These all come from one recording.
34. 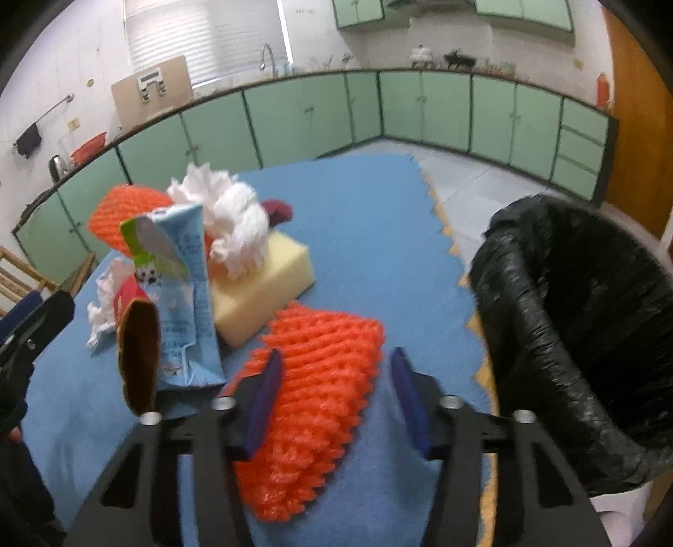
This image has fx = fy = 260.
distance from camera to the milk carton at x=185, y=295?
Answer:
Approx. 5.5 inches.
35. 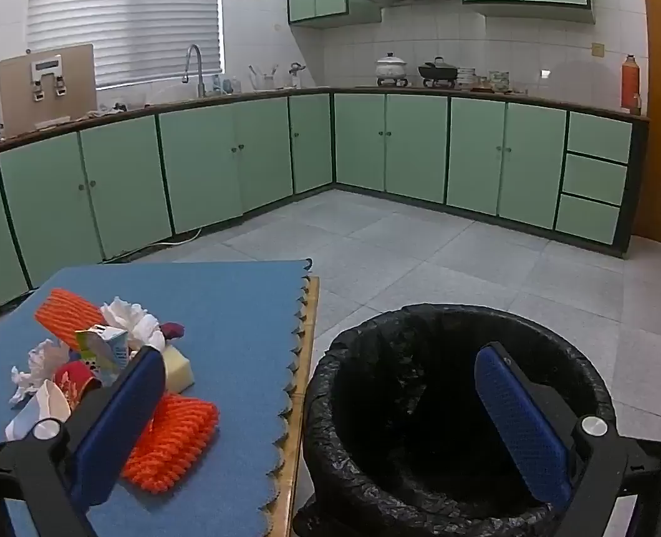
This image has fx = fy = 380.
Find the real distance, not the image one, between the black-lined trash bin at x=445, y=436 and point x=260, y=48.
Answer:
Approx. 117.0 inches.
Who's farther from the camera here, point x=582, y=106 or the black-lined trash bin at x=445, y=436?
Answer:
Point x=582, y=106.
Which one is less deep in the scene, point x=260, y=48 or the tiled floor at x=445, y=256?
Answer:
The tiled floor at x=445, y=256.
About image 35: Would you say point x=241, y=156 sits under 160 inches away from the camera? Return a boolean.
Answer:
True
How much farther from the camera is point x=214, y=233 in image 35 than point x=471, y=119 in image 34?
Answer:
26.7 inches.
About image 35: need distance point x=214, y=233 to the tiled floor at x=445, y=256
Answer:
Approx. 52.3 inches.
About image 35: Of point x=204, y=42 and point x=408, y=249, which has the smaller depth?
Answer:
Point x=408, y=249.
